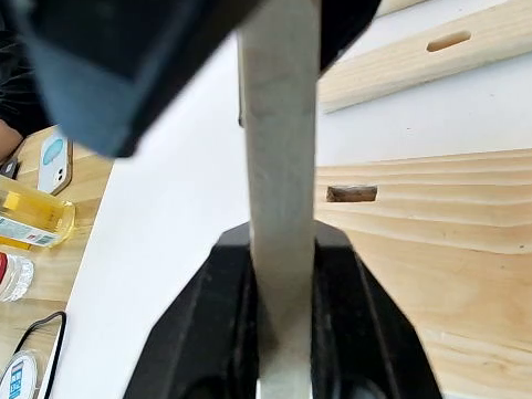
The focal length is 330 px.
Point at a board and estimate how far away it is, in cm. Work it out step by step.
Pixel: (500, 263)
Endpoints: (467, 155), (467, 396)
Size in the image = 396 − 155 = 241 px
Actual size ≈ 13.2 cm
Distance = focal length × actual size ÷ size in the image = 330 × 13.2 ÷ 241 = 18.1 cm
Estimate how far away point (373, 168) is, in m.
0.237
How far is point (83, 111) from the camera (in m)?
0.050
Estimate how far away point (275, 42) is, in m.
0.055
